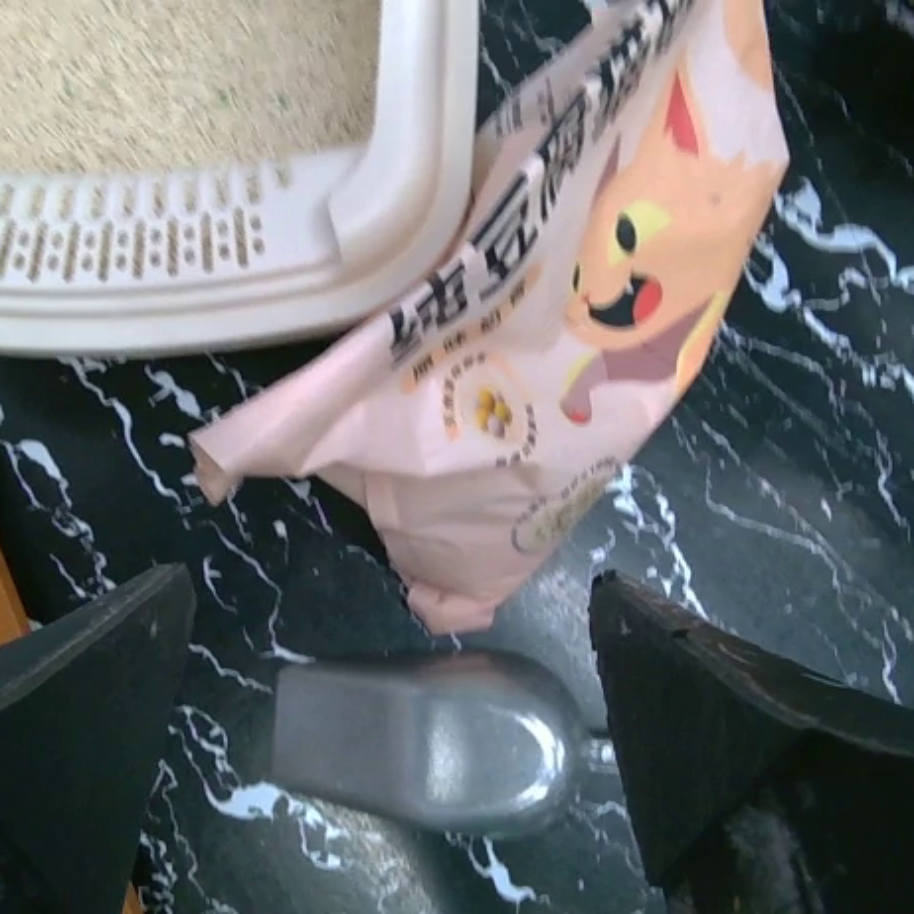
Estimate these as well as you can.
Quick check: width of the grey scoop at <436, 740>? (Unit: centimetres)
6.8 centimetres
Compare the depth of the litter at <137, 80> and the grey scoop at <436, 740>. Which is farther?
the litter
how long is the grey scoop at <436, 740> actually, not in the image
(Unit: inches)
5.3 inches
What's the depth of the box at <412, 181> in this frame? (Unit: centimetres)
28.4 centimetres
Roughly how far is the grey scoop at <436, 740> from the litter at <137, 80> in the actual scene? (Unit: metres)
0.350 metres
